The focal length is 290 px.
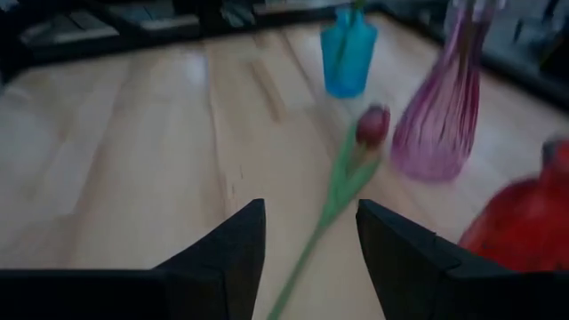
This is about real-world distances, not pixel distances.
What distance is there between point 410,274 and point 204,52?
0.538 m

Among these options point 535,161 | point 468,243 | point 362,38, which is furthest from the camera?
point 362,38

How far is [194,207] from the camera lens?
0.259 meters

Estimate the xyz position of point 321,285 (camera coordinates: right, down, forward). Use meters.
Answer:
(0.024, 0.087, 0.200)

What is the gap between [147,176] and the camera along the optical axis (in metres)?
0.293

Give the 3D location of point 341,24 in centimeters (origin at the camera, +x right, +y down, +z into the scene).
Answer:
(6.5, -16.4, 34.4)

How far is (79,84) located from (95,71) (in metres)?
0.043

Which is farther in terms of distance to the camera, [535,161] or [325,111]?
[325,111]

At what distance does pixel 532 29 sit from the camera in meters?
2.442

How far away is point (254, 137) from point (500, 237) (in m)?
0.242

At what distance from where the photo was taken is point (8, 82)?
18.77 inches

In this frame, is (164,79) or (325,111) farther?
(164,79)

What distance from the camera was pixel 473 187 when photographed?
10.07 inches

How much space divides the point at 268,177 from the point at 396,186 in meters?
0.120

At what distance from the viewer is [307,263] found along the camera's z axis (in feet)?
0.700

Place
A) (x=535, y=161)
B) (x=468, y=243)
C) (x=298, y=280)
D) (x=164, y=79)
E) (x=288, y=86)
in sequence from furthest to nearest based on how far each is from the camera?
(x=164, y=79) → (x=288, y=86) → (x=535, y=161) → (x=298, y=280) → (x=468, y=243)

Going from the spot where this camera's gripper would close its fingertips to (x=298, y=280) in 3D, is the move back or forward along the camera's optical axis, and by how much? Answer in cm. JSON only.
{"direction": "forward", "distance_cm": 9.5}

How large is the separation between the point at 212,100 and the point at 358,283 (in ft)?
0.986

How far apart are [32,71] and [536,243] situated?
71.4cm

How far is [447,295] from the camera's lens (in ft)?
0.183

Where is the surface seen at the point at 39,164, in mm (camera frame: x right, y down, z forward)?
(-275, 4, 317)

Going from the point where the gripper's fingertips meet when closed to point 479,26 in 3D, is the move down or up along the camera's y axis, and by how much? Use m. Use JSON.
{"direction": "up", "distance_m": 0.109}

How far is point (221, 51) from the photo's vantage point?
52.3 cm

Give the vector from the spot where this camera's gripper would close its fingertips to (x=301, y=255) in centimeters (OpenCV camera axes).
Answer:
(0.0, 5.2, 10.8)

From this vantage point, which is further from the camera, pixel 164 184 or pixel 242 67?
pixel 242 67

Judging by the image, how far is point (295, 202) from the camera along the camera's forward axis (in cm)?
25.7

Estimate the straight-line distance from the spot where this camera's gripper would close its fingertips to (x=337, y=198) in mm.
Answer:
151
